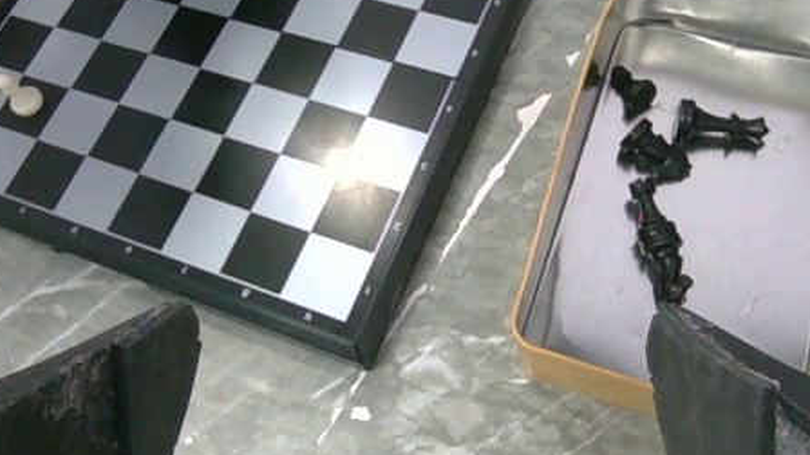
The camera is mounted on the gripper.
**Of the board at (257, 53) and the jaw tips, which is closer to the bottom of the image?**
the jaw tips

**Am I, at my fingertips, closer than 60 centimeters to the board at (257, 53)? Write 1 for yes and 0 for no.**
1

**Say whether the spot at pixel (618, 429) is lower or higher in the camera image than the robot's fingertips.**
lower

